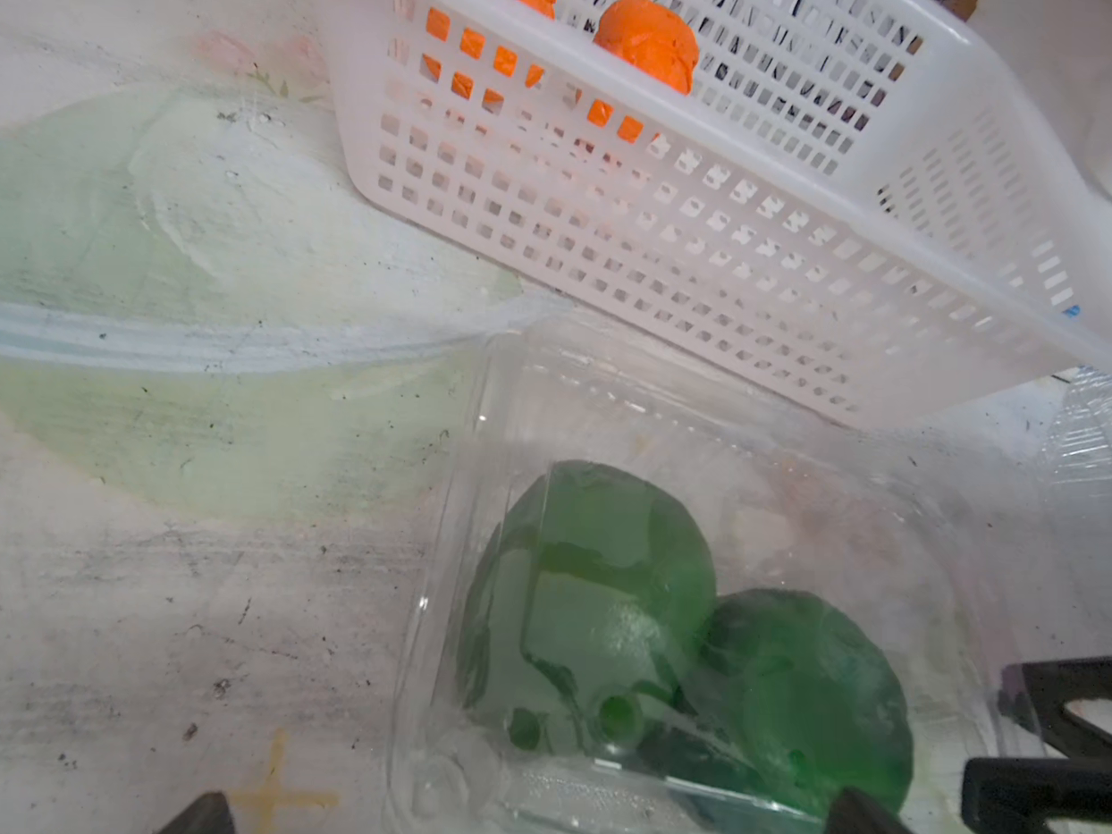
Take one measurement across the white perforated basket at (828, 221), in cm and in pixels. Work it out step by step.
Actual size ~ 31.8 cm
Edge pixels: (366, 197), (1087, 197)
Size in the image = 1087 - 366 = 721 px
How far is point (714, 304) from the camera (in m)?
0.247
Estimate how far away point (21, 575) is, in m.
0.151
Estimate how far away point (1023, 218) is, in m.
0.282
